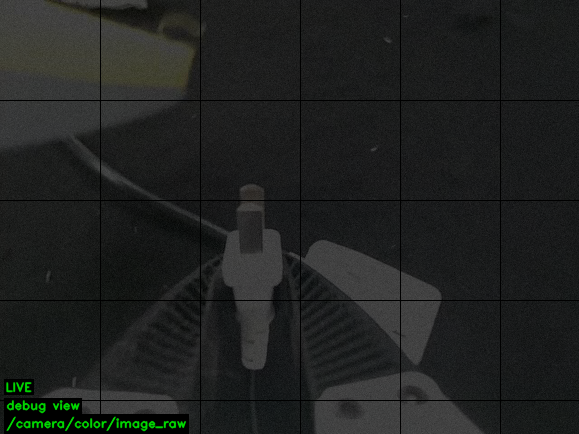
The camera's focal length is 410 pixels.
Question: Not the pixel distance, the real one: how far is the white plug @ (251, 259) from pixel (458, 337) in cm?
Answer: The distance is about 9.9 centimetres.

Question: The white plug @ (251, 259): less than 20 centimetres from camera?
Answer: Yes.

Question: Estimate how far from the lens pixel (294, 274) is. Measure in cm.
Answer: It's roughly 11.8 centimetres from the lens.

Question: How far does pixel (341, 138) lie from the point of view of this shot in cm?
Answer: Roughly 18.5 centimetres from the viewpoint.

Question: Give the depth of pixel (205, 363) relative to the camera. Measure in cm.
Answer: Roughly 9.1 centimetres.

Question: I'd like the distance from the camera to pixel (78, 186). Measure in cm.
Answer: Maybe 16.5 centimetres.

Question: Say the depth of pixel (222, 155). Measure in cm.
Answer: Around 17.6 centimetres.

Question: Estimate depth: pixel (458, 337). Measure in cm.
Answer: 16.2 centimetres, roughly.

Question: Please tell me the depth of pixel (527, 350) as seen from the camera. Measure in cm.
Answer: About 16.3 centimetres.

